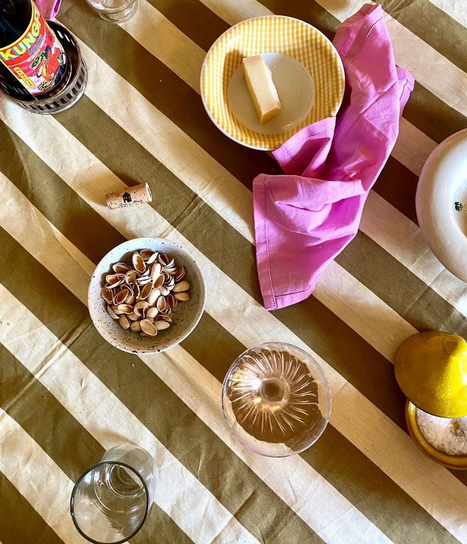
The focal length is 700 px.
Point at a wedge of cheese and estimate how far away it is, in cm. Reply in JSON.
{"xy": [261, 88], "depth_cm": 67.2}
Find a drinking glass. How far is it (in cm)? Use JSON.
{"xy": [276, 400], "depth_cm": 66.7}
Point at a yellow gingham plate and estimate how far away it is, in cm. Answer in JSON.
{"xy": [268, 42], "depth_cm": 68.8}
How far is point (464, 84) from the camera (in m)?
0.697
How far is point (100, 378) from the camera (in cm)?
68.5
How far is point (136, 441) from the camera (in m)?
0.680
